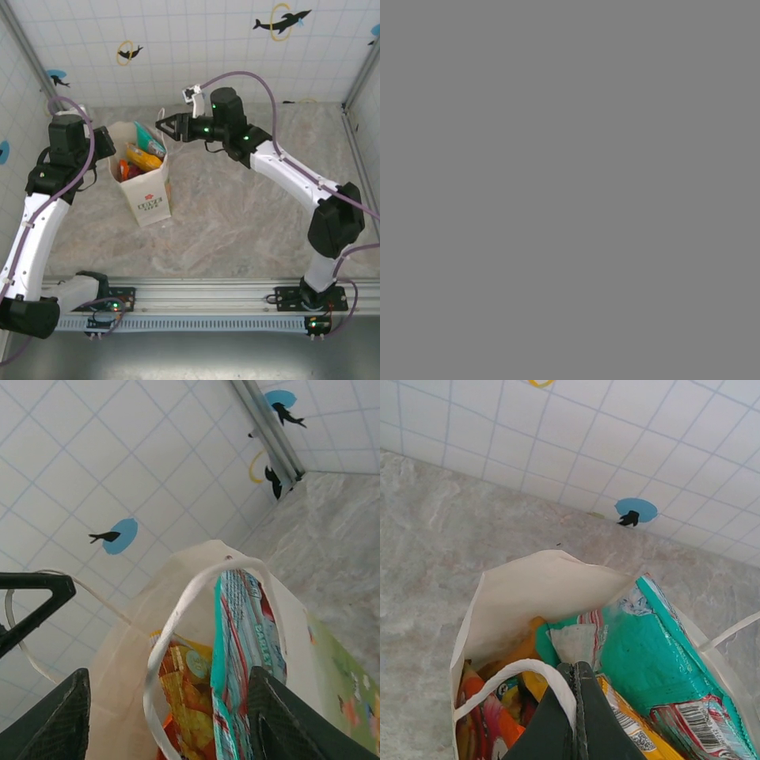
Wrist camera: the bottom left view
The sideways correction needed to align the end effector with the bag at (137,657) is 3 centimetres left.
